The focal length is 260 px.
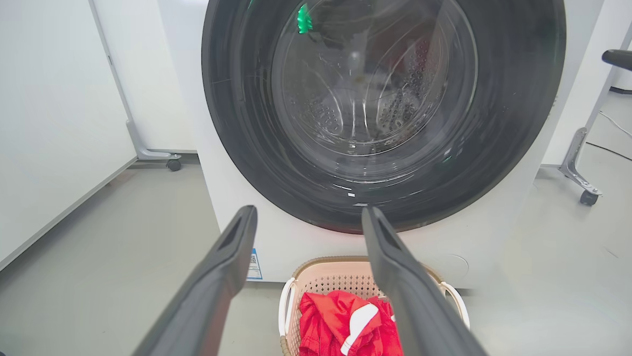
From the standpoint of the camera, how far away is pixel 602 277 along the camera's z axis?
0.615 metres

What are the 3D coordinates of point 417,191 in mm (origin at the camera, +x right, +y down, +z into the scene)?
(159, 22, 413)

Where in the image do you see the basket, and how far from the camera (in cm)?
(320,282), 51.6 cm

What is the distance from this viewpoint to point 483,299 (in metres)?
0.574

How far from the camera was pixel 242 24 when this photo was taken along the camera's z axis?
33.7cm

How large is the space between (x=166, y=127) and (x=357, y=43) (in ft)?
3.262

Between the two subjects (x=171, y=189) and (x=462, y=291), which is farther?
(x=171, y=189)

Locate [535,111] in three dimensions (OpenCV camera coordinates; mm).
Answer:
(279, -84, 330)

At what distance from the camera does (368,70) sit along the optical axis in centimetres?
40.0

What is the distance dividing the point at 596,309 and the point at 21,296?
4.384 ft

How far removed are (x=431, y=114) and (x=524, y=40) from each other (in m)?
0.139

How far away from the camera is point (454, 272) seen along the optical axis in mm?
541

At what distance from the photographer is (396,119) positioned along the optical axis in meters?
0.428

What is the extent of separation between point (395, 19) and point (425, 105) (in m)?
0.130

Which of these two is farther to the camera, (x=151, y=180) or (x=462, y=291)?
(x=151, y=180)

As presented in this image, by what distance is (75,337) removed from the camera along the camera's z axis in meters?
0.502

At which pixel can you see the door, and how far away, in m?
(240, 116), 0.386 m

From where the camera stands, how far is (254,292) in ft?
1.975
